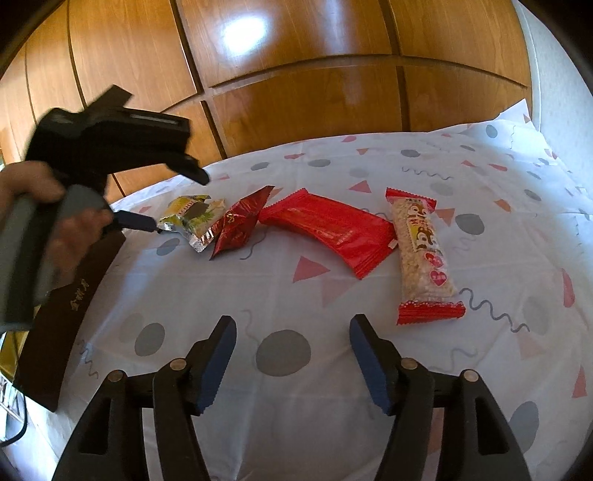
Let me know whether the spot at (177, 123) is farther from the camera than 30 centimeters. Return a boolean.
false
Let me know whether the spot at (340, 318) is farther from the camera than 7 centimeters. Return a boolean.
true
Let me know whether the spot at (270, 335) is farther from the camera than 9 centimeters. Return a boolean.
true
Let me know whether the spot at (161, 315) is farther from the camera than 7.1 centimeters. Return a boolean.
true
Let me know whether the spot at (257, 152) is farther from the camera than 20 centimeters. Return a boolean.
true
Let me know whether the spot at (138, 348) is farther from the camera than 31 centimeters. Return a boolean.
false
